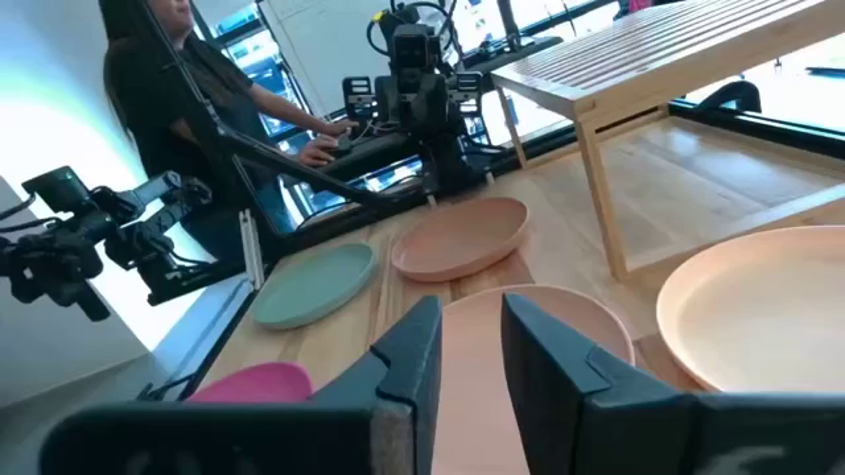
[request] How far do the arm's fingertips sit from the pale peach-topped plate located at 753,297?
[reply] ~30 centimetres
